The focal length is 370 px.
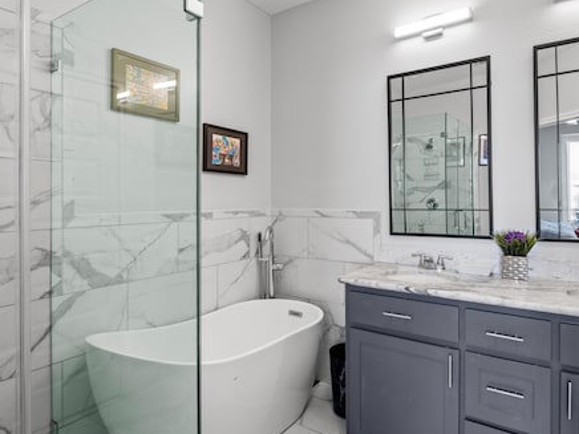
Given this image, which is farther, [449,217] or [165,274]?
[449,217]

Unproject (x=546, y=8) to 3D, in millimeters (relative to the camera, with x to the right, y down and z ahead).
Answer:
(1348, -1095, 1754)

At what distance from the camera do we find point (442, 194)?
2142mm

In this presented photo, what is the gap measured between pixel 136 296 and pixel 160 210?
1.03 feet

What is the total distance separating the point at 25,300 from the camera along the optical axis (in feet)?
4.04

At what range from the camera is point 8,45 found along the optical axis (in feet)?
4.19

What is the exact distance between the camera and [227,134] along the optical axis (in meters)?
2.64

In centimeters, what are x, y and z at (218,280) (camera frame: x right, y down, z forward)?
(-46, 42, 261)

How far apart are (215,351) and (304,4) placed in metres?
2.53

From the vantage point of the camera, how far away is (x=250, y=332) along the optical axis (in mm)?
2676

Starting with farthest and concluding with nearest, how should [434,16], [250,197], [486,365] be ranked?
1. [250,197]
2. [434,16]
3. [486,365]

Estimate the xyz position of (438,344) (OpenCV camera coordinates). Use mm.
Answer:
(682, 578, 1635)

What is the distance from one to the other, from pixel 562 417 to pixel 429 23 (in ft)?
6.89

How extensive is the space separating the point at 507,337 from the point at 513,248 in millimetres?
530

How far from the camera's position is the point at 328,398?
2.55m

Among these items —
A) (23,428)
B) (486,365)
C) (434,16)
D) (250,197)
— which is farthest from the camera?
(250,197)

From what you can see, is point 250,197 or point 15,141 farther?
point 250,197

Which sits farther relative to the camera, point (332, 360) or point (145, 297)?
point (332, 360)

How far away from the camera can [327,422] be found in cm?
226

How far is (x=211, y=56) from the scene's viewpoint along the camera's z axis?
2562mm

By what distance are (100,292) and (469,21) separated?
2.28 m

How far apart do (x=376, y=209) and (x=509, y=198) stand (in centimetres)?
82

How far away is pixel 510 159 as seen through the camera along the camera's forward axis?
6.22 feet
